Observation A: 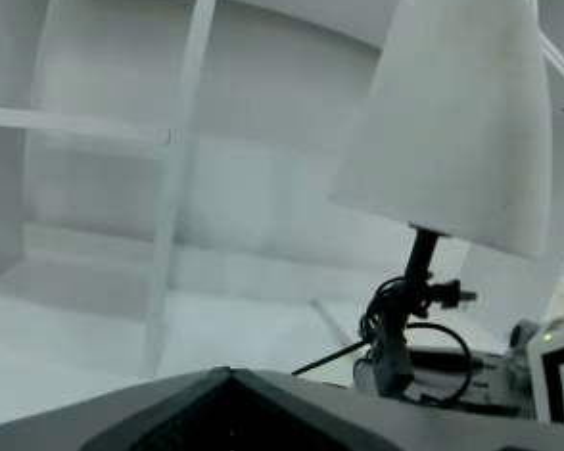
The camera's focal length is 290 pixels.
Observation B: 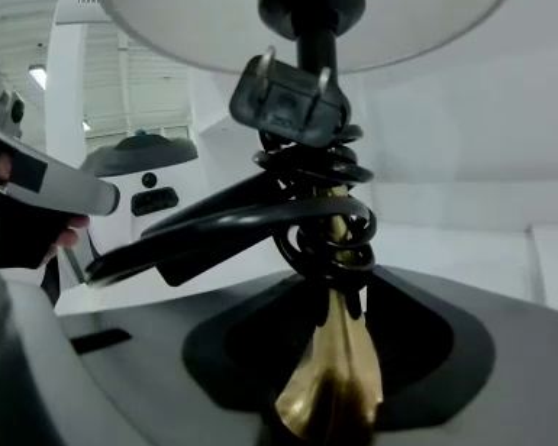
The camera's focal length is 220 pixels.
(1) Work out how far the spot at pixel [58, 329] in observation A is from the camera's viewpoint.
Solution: around 10.8in
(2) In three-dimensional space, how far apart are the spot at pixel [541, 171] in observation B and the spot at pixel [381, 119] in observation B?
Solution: around 11.8in
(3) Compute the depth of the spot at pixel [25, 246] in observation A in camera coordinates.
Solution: around 14.7in
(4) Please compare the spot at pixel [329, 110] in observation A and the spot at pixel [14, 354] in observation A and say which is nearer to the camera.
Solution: the spot at pixel [14, 354] in observation A
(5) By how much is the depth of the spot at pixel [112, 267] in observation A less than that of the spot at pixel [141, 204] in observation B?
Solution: 10.6in
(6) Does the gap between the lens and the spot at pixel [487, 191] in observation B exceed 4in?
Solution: yes
